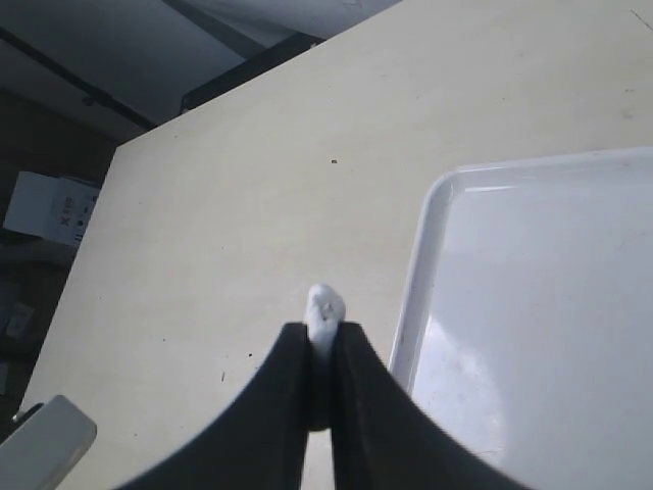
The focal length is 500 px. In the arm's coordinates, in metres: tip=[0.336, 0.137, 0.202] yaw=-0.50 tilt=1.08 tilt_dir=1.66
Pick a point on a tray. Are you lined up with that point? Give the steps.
Tray: at (522, 349)
Going straight down, the gripper lands at: (622, 426)
Offset right in the image ≈ -0.046 m
Offset up in the image ≈ 0.046 m
Image right, in the arm's axes = (cos(yaw), sin(yaw)) = (cos(-0.50), sin(-0.50)) = (0.878, -0.479)
Image up, in the arm's axes = (-sin(yaw), cos(yaw)) = (0.479, 0.878)
Move = offset right · image right + offset up · image up = -0.046 · (0.878, -0.479) + 0.046 · (0.479, 0.878) = (-0.018, 0.062) m
New position = tip + move = (0.336, 0.137) + (-0.018, 0.062) = (0.318, 0.199) m
Length of the move = √((-0.018)² + 0.062²) = 0.065 m
Lined up (within 0.02 m)? 0.065 ≥ 0.02, so no
